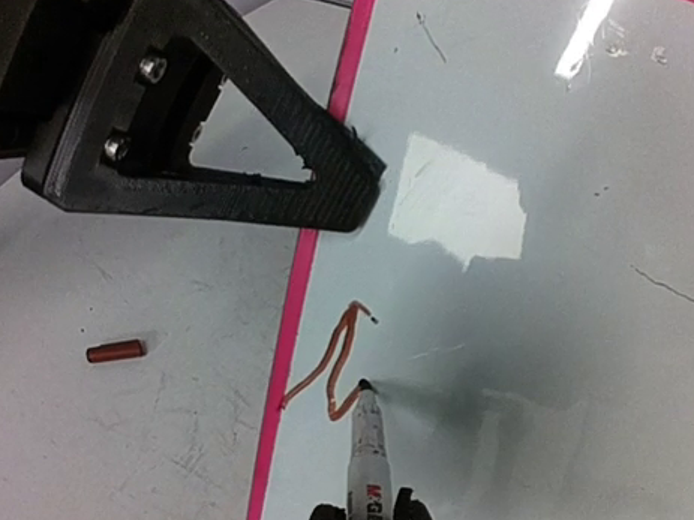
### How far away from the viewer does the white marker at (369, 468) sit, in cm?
~10.5 centimetres.

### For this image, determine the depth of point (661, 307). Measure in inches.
~4.4 inches.

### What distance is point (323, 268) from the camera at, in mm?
~142 millimetres.

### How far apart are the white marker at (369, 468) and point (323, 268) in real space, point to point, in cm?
~5.7 centimetres.

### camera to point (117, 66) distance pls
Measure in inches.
~4.2 inches.

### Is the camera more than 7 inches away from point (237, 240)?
Yes.

